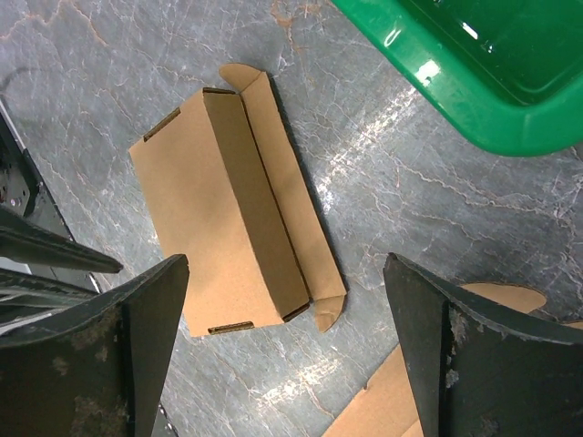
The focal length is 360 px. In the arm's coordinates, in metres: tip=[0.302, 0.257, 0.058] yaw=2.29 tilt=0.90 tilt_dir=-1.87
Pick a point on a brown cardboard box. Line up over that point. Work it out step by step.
Brown cardboard box: pixel (217, 168)
Where the gripper would land: (334, 241)
Offset right in the image ≈ -0.054 m
Offset up in the image ≈ 0.038 m
Image right, in the arm's axes = (cos(yaw), sin(yaw)) = (cos(2.29), sin(2.29)) = (-0.659, 0.752)
Image up, in the arm's axes = (-sin(yaw), cos(yaw)) = (-0.752, -0.659)
Move = offset right · image right + offset up · image up = -0.054 · (-0.659, 0.752) + 0.038 · (-0.752, -0.659) = (0.007, -0.066) m
New position = tip + move = (0.302, 0.257) + (0.007, -0.066) = (0.309, 0.191) m
Length of the move = √(0.007² + (-0.066)²) = 0.066 m
Lined up already (within 0.02 m)? 0.066 ≥ 0.02, so no
